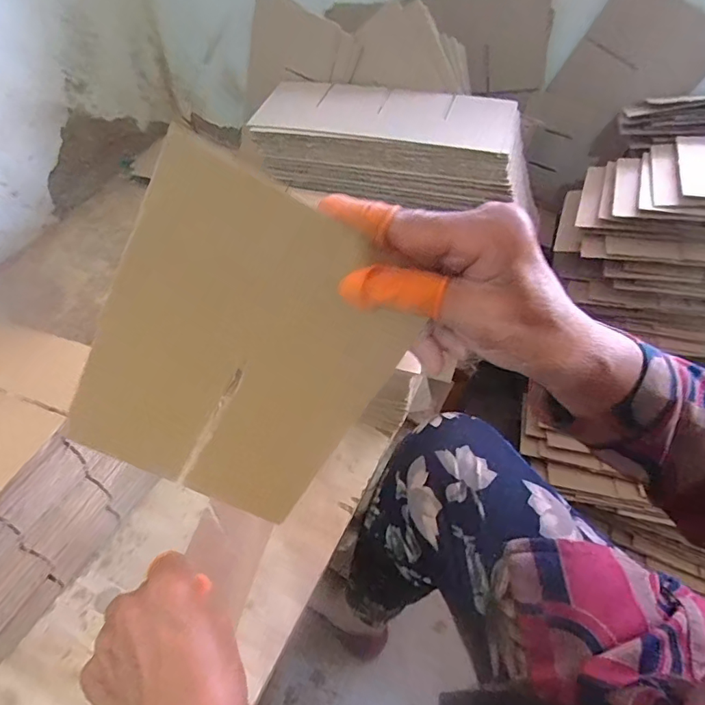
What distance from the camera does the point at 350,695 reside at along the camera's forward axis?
70.8cm

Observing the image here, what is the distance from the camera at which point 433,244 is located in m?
0.211

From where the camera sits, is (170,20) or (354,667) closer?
(354,667)

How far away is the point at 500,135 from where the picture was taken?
26.91 inches

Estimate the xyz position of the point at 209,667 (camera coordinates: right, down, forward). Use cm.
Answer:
(-7.3, 16.0, 24.4)

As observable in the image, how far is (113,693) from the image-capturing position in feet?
0.791

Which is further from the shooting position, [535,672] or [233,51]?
[233,51]

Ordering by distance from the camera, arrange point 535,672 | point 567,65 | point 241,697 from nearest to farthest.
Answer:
point 241,697
point 535,672
point 567,65

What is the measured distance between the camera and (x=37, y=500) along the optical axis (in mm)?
439

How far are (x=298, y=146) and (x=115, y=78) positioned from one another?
497 millimetres

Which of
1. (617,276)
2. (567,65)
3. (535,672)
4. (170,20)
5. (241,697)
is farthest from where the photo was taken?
(170,20)

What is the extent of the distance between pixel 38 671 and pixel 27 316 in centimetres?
52.5

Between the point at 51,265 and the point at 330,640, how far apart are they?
74.8 cm

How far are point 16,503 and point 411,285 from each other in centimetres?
41.5

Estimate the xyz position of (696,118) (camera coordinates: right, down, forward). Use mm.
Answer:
(424, -288, 591)

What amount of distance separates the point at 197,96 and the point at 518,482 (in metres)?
0.954

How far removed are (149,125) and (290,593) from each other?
92.6 cm

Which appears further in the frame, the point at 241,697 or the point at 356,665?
the point at 356,665

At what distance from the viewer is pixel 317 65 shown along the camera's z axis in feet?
2.268

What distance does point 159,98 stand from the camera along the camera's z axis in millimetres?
969

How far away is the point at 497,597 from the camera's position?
16.46 inches

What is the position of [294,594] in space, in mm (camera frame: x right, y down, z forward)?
(-58, 245, 486)

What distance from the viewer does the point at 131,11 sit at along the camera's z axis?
0.859 metres
